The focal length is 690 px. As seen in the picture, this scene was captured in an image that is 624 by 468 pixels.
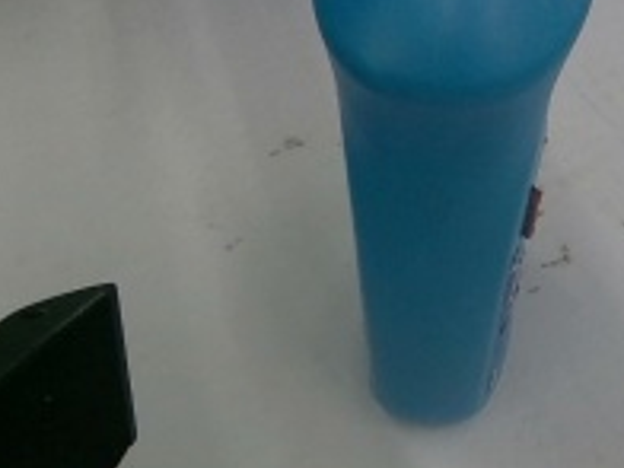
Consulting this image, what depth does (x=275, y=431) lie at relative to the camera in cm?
24.2

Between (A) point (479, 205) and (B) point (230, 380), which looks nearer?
(A) point (479, 205)

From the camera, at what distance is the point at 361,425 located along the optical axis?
23.9cm

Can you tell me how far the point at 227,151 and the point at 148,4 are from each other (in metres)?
0.122

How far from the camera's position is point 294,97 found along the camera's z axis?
1.113 feet

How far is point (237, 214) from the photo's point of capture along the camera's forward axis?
0.988 ft

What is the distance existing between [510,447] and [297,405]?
2.99 inches

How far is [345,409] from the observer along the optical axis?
0.243m

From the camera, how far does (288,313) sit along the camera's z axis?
0.269 meters

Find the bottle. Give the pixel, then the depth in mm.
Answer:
(450, 186), 136 mm

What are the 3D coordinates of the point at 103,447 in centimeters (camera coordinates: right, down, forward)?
(-2.6, 2.7, 8.9)

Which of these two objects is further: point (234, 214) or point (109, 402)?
point (234, 214)

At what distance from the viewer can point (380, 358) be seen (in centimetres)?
20.8

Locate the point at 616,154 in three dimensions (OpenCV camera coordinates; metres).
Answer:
(0.136, -0.036, 0.297)

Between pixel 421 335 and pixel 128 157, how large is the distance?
0.630 ft

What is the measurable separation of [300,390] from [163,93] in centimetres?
17.3

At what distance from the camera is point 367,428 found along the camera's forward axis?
0.782ft

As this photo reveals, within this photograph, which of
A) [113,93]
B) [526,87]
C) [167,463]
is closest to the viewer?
[526,87]
